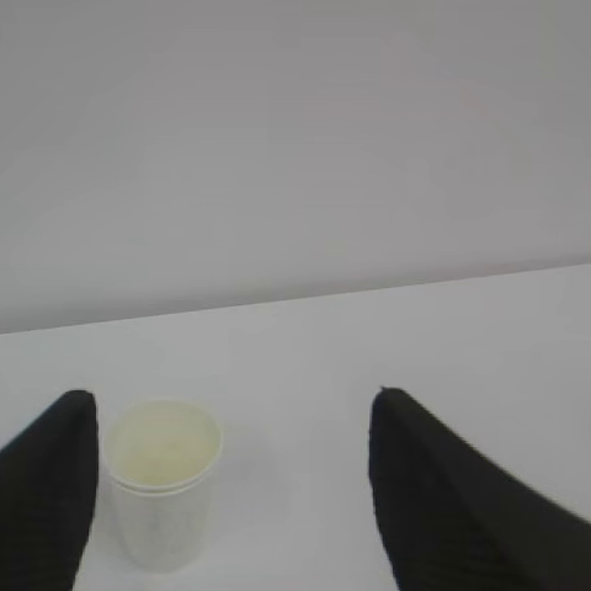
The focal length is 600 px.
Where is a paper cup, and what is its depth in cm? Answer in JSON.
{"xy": [161, 448], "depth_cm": 38.6}
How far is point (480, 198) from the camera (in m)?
0.65
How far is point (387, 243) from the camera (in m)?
0.66
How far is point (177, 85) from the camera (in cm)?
51.3
